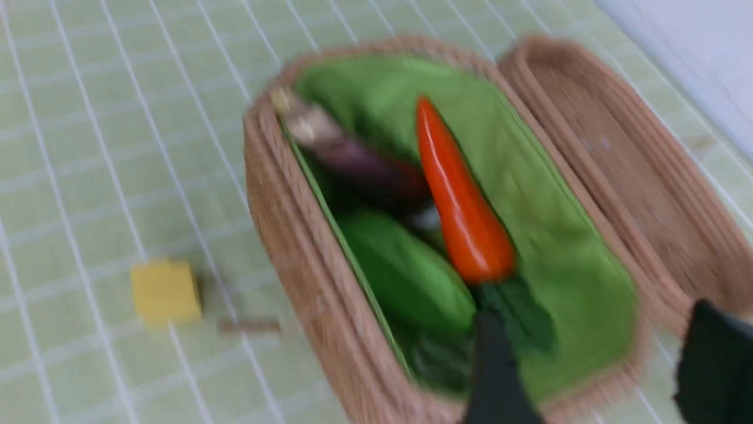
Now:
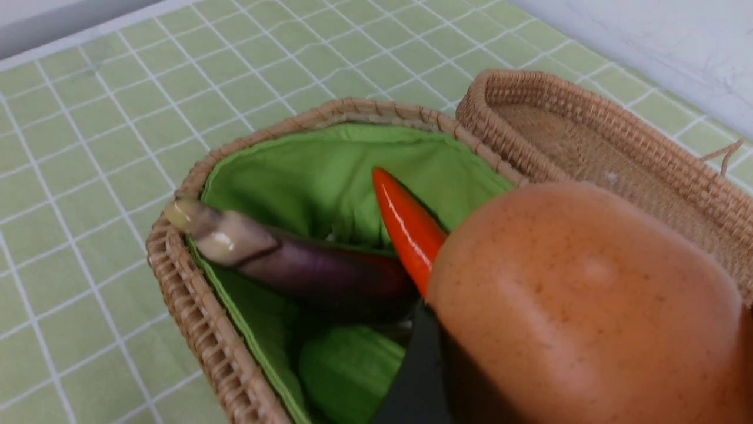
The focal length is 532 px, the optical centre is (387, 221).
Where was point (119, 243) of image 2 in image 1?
[186, 112]
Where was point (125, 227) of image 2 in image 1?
[192, 101]
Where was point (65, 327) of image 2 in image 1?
[137, 172]
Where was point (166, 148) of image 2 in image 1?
[232, 37]
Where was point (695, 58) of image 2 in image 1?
[704, 59]
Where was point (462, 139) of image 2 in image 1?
[503, 90]
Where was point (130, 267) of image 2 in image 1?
[194, 134]
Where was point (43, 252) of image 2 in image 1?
[119, 106]
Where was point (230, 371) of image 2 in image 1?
[303, 222]
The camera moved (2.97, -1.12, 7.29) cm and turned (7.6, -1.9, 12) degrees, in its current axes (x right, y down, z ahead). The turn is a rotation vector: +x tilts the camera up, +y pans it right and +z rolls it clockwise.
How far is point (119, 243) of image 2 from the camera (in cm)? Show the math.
Match in image 1: (186, 112)
Lens distortion: small
With the camera's turn undone = (186, 112) rotated by (-7.6, 1.9, -12) degrees = (198, 225)
Parallax in x = 198 - 119 = 79 px
Pixels from centre = 198 - 387 = -189 px
Depth = (focal length * move right - pixels from centre * move ahead) / parallax = (532 * 2.97 - (-189) * 7.29) / 79 = (1580.04 - (-1377.81)) / 79 = 2957.85 / 79 = 37.4 cm
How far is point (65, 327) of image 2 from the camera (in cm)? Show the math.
Match in image 1: (137, 172)
Lens distortion: small
With the camera's turn undone = (137, 172) rotated by (-7.6, 1.9, -12) degrees = (160, 293)
Parallax in x = 160 - 65 = 95 px
Pixels from centre = 160 - 387 = -227 px
Depth = (focal length * move right - pixels from centre * move ahead) / parallax = (532 * 2.97 - (-227) * 7.29) / 95 = (1580.04 - (-1654.83)) / 95 = 3234.87 / 95 = 34.1 cm
